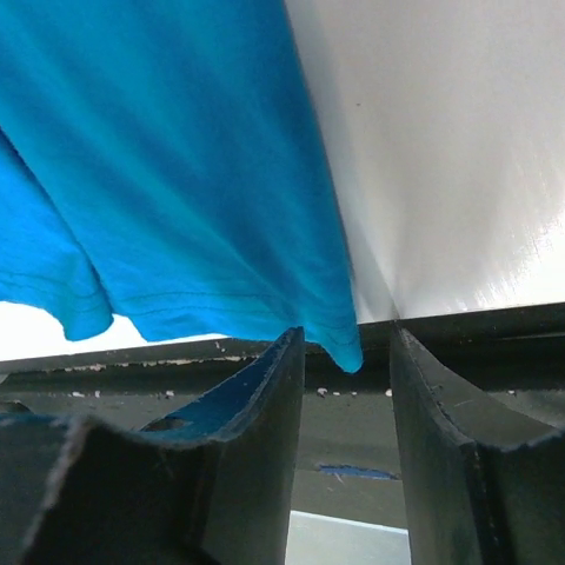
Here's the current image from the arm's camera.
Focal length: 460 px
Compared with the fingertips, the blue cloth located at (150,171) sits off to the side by 6 centimeters left.
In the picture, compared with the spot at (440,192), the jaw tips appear lower.
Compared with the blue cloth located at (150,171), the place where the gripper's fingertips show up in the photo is lower.
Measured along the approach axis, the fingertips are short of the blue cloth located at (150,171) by 3 centimeters.
